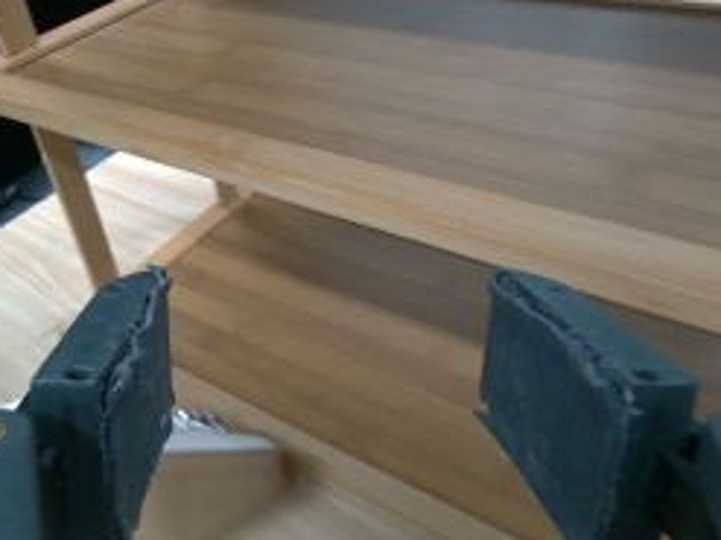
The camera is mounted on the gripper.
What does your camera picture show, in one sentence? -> It shows my open, dark gripper fingers in front of a wooden rack with empty shelves, with a partly hidden pale object at the lower left.
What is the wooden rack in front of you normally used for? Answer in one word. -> Storage
Could you check which is nearer to the camera, the spot at pixel (x=112, y=357) or the spot at pixel (x=430, y=80)? -> the spot at pixel (x=112, y=357)
Estimate depth: the spot at pixel (x=223, y=1). -> 15.9 inches
How far do you reckon the three-tier wooden rack seen at (x=532, y=86) is from the spot at pixel (x=159, y=13)? -> 9.5 inches
Next: the spot at pixel (x=42, y=7) or the three-tier wooden rack seen at (x=532, y=86), which is closer to the camera? -> the three-tier wooden rack seen at (x=532, y=86)
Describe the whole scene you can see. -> A light brown wooden rack with flat, empty shelves fills most of the view, standing on a pale wood-grain surface. My two dark gripper fingers, with worn and ragged pads, reach in from the left and right. Near the left finger at the bottom is a partly hidden, blurry pale object with some shiny silver bits beside it.
